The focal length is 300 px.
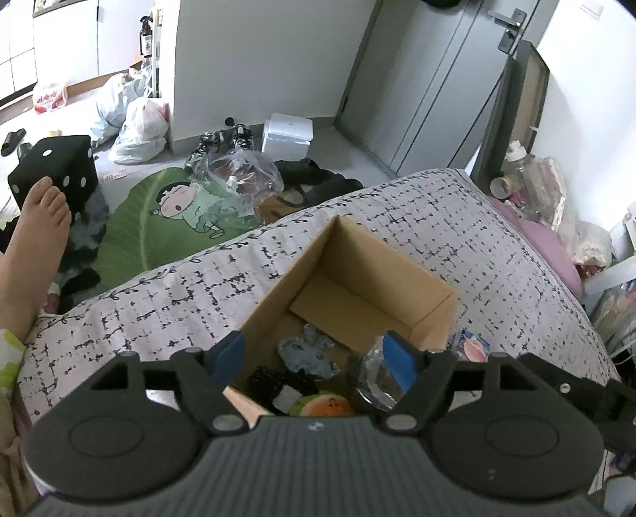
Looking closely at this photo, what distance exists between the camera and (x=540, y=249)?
1.841 ft

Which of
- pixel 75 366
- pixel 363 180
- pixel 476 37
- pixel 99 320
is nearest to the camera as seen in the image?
pixel 75 366

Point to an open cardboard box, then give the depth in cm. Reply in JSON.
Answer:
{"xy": [358, 259], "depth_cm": 31.8}

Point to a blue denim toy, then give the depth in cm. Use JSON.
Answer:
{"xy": [308, 354], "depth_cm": 27.2}

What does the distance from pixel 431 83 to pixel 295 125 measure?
0.63m

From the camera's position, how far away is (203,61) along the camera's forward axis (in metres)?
0.86

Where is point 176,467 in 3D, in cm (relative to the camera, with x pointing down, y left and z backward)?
(3.9, 2.7, -4.3)

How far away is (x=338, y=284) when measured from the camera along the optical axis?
35.6 cm

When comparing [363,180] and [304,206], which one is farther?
[363,180]

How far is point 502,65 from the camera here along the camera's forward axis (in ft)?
2.43

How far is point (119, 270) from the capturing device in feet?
2.44

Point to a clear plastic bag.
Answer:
[372, 378]

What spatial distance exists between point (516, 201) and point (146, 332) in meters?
0.90

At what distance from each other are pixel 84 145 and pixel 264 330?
100.3 centimetres

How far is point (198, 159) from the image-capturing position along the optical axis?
1001 millimetres

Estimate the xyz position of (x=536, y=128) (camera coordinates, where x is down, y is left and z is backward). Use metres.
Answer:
(-0.489, -0.789, -0.752)

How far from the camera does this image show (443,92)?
1.00 m

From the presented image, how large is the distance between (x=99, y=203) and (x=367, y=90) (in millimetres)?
1312

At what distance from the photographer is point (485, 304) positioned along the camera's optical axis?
0.41 metres
